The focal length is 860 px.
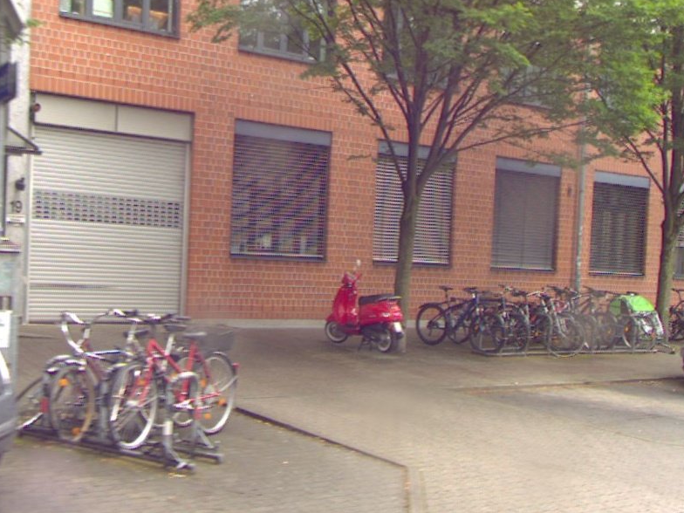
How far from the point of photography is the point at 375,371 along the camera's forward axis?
11485 millimetres

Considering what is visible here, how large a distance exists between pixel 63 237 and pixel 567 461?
938cm

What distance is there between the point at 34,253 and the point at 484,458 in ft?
29.9

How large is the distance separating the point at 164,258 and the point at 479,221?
27.0 ft

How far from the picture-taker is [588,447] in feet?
27.1

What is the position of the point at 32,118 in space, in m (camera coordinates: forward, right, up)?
(13.69, -5.11, 2.24)

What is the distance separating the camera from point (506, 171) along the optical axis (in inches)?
848

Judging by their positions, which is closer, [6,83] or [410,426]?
[6,83]

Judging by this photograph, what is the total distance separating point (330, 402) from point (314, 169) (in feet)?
30.1

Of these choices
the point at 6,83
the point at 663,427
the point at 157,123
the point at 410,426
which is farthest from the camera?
the point at 157,123

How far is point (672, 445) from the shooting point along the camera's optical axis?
883 centimetres

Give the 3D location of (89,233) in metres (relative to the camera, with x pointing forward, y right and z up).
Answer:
(14.53, -4.38, 0.41)

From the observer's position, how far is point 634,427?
9768 millimetres

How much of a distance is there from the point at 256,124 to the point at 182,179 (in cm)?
190

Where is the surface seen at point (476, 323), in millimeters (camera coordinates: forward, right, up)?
(15178, 2169, -1081)

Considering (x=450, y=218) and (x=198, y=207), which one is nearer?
(x=198, y=207)

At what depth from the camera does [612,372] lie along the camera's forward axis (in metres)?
13.9

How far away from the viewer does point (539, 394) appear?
11637mm

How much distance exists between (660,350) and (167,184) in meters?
9.55

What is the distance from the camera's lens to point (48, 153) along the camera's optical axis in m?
14.0

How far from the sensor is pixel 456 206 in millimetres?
20388

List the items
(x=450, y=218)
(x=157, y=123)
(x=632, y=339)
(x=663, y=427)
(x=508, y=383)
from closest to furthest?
(x=663, y=427)
(x=508, y=383)
(x=157, y=123)
(x=632, y=339)
(x=450, y=218)

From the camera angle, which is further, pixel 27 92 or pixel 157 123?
pixel 157 123
